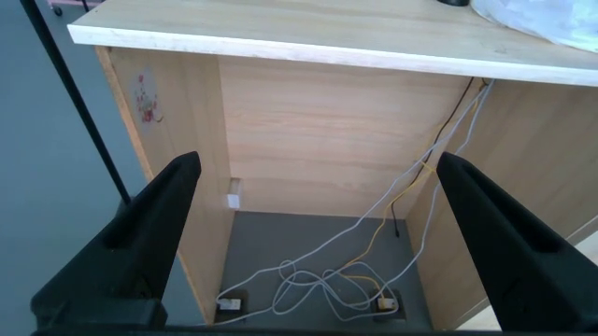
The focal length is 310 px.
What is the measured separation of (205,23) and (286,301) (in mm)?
1009

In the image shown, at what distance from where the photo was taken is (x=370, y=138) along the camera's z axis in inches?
42.09

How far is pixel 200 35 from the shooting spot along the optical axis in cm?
31.2

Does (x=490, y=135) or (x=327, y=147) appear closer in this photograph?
(x=490, y=135)

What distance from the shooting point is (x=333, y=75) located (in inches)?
35.44

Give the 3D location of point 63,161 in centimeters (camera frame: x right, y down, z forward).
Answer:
(-101.9, -5.6, 137.7)

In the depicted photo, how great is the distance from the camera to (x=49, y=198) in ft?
4.25

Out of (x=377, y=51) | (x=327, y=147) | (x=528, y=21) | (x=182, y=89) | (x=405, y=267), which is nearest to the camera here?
(x=377, y=51)

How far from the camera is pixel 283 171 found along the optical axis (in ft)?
3.89

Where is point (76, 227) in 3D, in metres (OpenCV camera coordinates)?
(-0.866, 0.206, 1.241)

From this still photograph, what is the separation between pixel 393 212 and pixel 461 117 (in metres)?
0.50

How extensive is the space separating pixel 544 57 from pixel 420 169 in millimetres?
834

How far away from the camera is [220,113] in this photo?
924 mm

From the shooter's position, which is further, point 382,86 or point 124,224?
point 382,86

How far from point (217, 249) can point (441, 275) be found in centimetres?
75.9

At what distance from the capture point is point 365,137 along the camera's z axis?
1.07 metres

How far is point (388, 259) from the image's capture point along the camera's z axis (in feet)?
4.13

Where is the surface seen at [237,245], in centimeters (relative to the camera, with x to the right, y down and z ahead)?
(-23.4, 28.0, 124.1)

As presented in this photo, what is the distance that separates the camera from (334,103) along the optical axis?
97.0 cm

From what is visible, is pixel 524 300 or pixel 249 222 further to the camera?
pixel 249 222

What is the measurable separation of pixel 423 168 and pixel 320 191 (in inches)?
15.55

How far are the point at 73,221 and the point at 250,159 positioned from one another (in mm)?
765

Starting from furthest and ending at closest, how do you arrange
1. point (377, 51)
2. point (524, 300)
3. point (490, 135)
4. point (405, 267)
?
point (405, 267) > point (490, 135) > point (377, 51) > point (524, 300)
